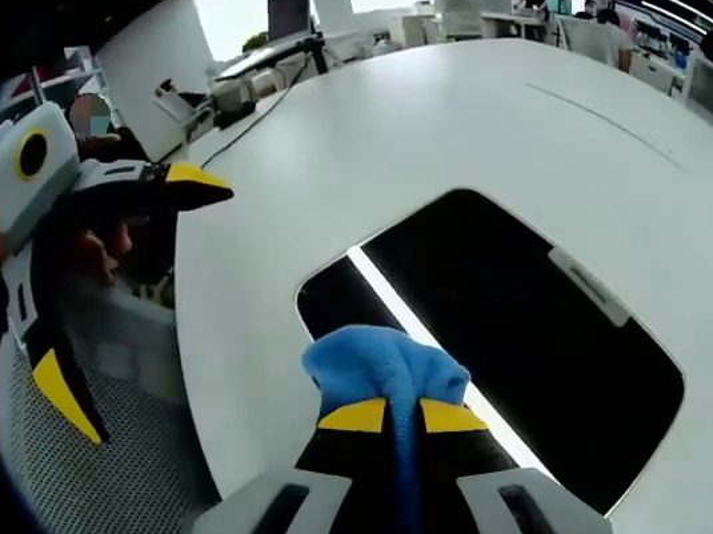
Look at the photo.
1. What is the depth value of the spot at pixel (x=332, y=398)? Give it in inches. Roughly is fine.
5
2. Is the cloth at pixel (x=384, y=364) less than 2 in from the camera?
No
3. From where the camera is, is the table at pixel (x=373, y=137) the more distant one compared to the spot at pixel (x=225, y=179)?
No
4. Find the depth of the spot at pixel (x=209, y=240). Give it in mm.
269
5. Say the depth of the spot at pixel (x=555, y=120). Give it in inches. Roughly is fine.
10
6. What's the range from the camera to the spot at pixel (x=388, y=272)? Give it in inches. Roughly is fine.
7
